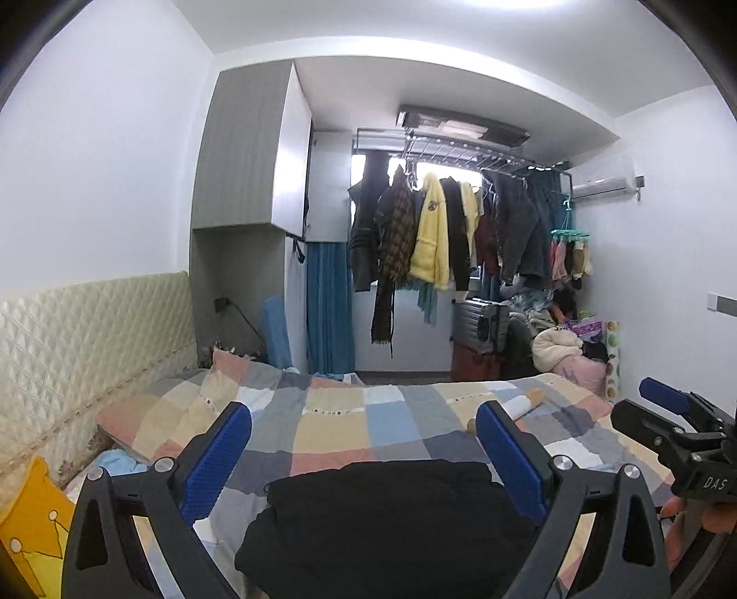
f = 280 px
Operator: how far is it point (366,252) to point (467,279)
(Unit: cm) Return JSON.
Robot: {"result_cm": 74.3}
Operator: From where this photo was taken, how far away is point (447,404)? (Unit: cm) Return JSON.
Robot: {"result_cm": 108.2}
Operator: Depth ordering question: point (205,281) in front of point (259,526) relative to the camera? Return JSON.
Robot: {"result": false}
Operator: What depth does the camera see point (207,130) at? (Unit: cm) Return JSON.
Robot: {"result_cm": 113.7}
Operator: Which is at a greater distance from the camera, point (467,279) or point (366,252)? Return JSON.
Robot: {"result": "point (366,252)"}
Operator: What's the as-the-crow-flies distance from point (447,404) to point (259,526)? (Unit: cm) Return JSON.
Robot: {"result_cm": 88.3}
